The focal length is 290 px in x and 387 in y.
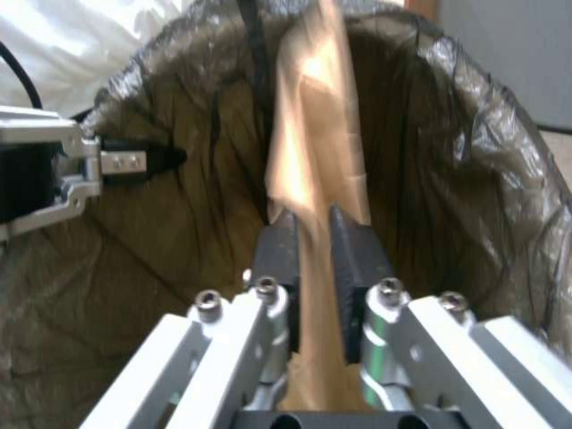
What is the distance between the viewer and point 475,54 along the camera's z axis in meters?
1.085

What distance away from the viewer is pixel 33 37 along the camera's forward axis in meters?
0.471

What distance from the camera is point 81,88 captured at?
22.06 inches

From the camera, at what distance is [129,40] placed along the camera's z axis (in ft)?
1.934

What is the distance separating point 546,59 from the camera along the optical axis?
972 mm

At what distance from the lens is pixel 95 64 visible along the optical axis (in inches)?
21.92

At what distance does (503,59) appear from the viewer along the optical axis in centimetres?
104.4

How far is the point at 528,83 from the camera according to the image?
102.3 centimetres

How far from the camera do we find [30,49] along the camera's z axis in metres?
0.473
